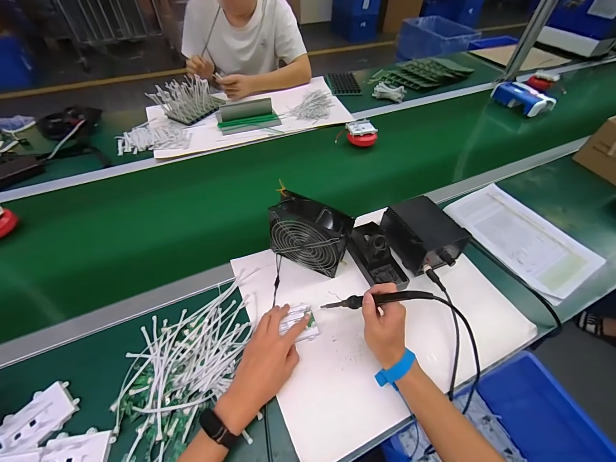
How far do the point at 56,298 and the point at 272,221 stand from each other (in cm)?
78.1

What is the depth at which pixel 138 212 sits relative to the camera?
0.86 meters

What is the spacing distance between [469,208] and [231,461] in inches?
27.94

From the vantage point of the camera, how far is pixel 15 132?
2.676 feet

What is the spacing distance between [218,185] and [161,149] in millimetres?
219

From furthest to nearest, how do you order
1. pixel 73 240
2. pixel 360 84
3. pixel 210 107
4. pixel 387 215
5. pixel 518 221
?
pixel 360 84, pixel 210 107, pixel 73 240, pixel 518 221, pixel 387 215

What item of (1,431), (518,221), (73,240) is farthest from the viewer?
(73,240)

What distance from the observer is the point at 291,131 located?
35.78 inches

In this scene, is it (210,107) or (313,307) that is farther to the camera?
(210,107)

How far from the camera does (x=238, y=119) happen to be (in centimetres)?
91.8

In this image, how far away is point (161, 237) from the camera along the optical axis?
0.92 metres

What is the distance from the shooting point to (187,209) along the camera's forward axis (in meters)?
0.95

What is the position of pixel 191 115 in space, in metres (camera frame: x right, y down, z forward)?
(-0.375, -0.371, 0.887)

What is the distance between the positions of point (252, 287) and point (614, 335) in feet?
4.87

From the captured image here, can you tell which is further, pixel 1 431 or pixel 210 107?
pixel 210 107

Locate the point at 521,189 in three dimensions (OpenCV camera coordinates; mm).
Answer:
(598, -117, 776)

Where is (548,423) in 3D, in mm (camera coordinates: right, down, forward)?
(540, 433, 624)

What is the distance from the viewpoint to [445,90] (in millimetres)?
1132

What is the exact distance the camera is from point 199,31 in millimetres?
1024

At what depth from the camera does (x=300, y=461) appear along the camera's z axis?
379mm

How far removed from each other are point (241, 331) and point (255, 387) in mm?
113

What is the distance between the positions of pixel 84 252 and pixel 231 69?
0.86 metres

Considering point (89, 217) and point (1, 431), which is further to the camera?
point (89, 217)
